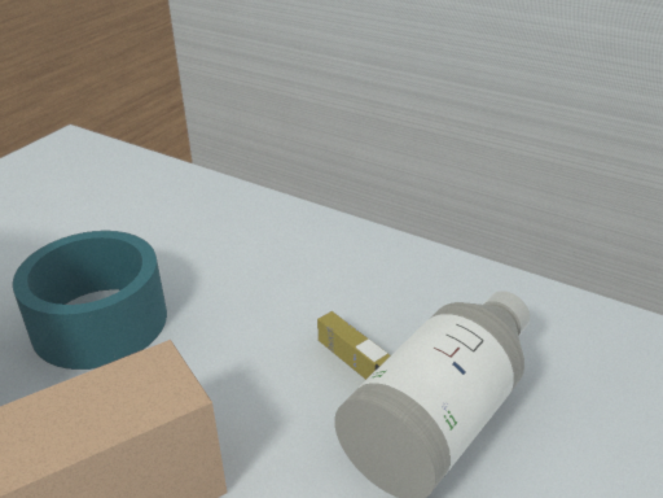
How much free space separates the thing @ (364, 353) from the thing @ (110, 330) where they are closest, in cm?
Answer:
11.1 centimetres
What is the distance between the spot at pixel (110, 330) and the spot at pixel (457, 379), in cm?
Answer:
22.8 centimetres
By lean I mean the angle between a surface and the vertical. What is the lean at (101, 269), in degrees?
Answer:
0 deg
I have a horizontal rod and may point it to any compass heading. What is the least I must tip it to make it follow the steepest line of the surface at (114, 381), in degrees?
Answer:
0 deg
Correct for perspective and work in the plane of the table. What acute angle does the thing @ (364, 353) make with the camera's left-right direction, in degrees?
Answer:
50 deg
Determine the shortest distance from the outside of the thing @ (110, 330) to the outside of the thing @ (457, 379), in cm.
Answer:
16.3 centimetres
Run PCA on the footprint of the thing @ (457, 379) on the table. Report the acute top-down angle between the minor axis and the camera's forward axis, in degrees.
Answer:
52 deg
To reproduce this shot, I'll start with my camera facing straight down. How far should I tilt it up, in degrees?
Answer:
55 deg
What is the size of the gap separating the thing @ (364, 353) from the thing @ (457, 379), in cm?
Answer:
0.7 centimetres
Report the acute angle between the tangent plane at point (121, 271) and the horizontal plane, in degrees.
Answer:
90 deg
